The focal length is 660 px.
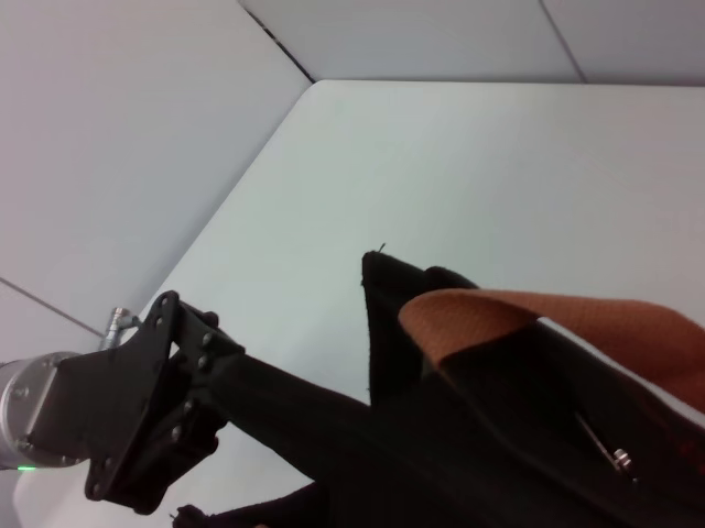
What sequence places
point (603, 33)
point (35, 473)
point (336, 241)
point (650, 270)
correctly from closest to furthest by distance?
point (650, 270)
point (603, 33)
point (336, 241)
point (35, 473)

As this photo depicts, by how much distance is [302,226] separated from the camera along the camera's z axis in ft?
2.179

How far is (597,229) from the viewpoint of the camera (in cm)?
43.8

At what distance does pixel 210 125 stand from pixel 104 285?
0.225 metres

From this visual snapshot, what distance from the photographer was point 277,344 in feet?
1.906

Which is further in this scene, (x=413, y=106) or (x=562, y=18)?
(x=413, y=106)

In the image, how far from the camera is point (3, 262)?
2.305 ft

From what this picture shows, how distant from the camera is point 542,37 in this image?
51.1cm

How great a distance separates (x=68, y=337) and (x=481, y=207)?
1.665ft

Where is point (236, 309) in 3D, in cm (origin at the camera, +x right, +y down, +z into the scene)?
(-12.2, 4.3, 65.5)

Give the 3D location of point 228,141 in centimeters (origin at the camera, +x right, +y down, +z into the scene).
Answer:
(-16.1, -15.2, 81.9)

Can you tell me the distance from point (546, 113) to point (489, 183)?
72 mm

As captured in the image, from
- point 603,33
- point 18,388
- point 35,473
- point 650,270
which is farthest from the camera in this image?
point 35,473

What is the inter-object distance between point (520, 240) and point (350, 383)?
16.2 cm

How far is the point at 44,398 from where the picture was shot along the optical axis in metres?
0.241

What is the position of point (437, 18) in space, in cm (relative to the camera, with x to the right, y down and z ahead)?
(6.6, -21.1, 57.2)

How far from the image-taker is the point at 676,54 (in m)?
0.442

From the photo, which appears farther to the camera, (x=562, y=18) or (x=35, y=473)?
(x=35, y=473)

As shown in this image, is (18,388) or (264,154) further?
(264,154)

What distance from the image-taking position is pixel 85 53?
2.297 ft

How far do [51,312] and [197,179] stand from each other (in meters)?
0.223

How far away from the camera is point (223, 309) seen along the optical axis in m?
0.669

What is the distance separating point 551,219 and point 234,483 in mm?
315
